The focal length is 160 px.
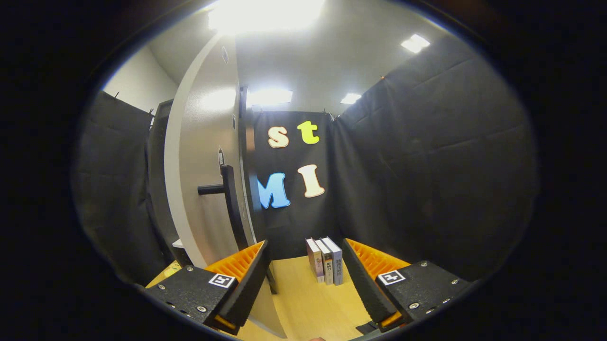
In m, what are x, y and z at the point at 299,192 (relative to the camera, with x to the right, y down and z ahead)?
(-0.014, 0.058, 0.427)

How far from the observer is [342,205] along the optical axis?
0.418 meters

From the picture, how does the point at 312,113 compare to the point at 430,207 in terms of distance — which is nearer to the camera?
the point at 430,207

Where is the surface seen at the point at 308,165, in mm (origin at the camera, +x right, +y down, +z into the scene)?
(13, -29, 455)

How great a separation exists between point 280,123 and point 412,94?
15.32 inches

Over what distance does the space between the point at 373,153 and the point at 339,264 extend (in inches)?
11.19

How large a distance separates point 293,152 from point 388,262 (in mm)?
412

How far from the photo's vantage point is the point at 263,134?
0.436 metres

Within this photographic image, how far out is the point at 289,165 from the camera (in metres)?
0.441

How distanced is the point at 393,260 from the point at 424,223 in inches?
8.55

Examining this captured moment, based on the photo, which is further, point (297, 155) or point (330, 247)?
point (297, 155)

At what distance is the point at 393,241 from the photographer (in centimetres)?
28.0

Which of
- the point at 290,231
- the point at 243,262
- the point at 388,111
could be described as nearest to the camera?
the point at 243,262

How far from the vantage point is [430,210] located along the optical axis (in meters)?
0.202

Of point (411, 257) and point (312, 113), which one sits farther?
point (312, 113)

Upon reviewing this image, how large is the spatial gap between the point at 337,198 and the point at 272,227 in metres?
0.209

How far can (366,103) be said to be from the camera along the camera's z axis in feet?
1.060

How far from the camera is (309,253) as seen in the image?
0.233 meters

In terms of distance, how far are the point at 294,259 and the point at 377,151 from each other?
35.1cm

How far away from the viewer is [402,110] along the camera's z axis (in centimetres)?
23.3

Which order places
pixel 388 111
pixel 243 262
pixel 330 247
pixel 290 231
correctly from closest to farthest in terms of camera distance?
pixel 243 262 < pixel 330 247 < pixel 388 111 < pixel 290 231

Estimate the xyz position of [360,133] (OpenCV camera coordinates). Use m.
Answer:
(0.149, -0.122, 0.372)

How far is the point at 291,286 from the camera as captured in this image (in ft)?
0.685
